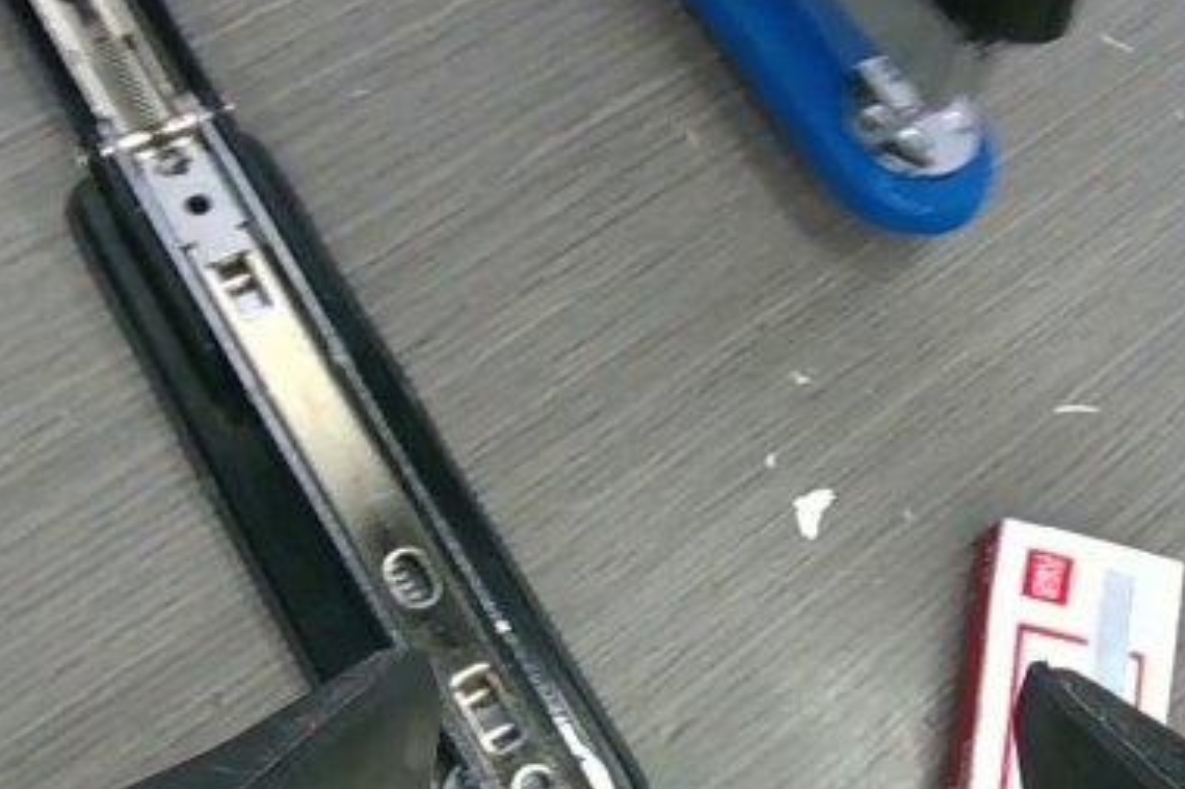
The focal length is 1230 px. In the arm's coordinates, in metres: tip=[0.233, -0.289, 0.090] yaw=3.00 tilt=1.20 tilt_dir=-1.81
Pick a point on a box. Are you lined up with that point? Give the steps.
Box: pixel (1068, 600)
Spot straight below the gripper: (636, 750)
Offset right in the picture ≈ 0.082 m
Offset up in the picture ≈ 0.032 m
Picture right, in the arm's axes = (cos(yaw), sin(yaw)) = (cos(3.00), sin(3.00)) = (-0.990, 0.141)
Picture up, in the arm's axes = (-sin(yaw), cos(yaw)) = (-0.141, -0.990)
Move = offset right · picture right + offset up · picture up = 0.082 · (-0.990, 0.141) + 0.032 · (-0.141, -0.990) = (-0.086, -0.020) m
New position = tip + move = (0.233, -0.289) + (-0.086, -0.020) = (0.147, -0.309) m
Distance to move = √((-0.086)² + (-0.020)²) = 0.088 m
Lined up (within 0.02 m)? 0.088 ≥ 0.02, so no
